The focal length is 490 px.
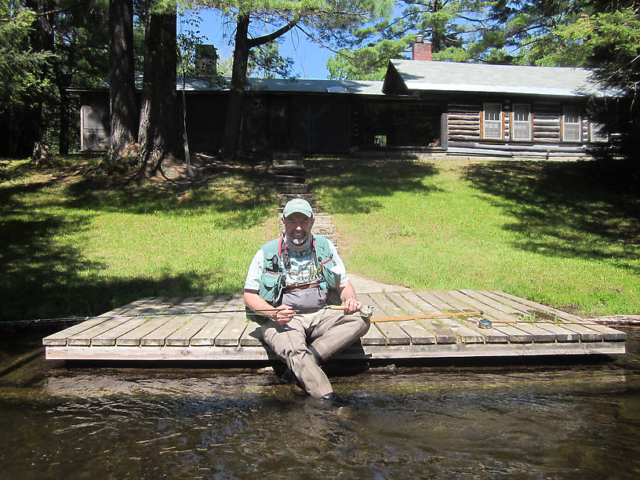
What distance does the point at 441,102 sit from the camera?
21.3 metres

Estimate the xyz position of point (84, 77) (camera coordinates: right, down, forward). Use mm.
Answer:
(-11601, -8010, 24344)

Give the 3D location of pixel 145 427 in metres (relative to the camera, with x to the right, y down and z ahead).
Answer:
(-1.17, 1.26, 3.31)

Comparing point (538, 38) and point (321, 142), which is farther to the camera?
point (538, 38)

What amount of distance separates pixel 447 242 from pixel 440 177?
22.3 feet

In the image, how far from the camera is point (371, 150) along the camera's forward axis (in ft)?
73.6

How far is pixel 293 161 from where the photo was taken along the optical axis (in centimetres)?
1691

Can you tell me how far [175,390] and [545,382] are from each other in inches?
123

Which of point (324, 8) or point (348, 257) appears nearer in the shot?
point (348, 257)

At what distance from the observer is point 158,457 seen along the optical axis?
2912 mm

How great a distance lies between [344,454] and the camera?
296 centimetres

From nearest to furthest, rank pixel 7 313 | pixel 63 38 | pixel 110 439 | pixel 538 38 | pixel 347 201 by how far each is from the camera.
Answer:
pixel 110 439 < pixel 7 313 < pixel 347 201 < pixel 63 38 < pixel 538 38

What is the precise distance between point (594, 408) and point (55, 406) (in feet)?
13.1

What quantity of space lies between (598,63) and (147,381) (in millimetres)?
14084

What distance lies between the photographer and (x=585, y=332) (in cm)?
458

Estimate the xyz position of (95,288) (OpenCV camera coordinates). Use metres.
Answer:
(-3.36, 0.72, 7.39)

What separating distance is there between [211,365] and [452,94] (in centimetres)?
1896

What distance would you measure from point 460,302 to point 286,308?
2775mm

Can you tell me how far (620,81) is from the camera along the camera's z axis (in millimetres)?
12992

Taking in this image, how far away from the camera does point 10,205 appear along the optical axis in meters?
12.5

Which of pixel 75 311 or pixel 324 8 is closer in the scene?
pixel 75 311

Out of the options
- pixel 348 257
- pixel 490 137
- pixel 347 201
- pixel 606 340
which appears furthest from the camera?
pixel 490 137

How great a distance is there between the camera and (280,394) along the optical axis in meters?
3.98
